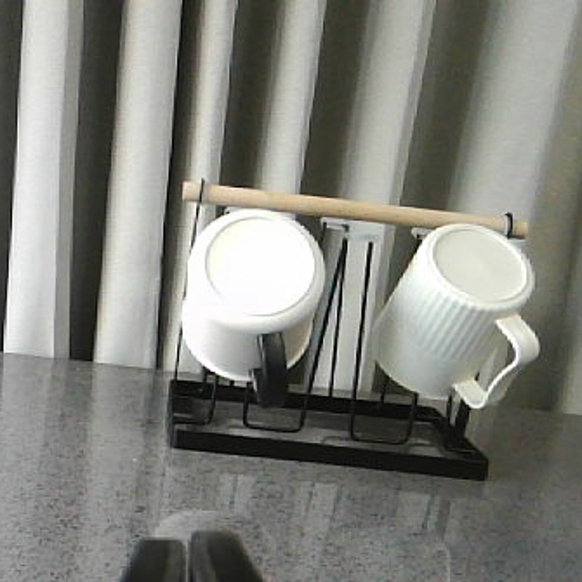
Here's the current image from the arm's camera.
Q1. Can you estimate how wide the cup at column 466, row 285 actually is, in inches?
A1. 3.9

